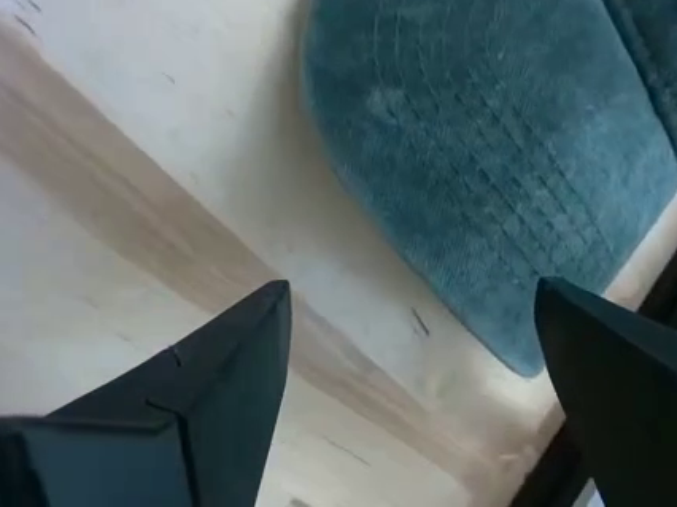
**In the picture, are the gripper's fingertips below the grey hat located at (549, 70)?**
yes

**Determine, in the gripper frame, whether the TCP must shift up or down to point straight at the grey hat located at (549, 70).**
up

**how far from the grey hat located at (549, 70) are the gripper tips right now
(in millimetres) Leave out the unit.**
62

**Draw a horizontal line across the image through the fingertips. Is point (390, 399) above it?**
no

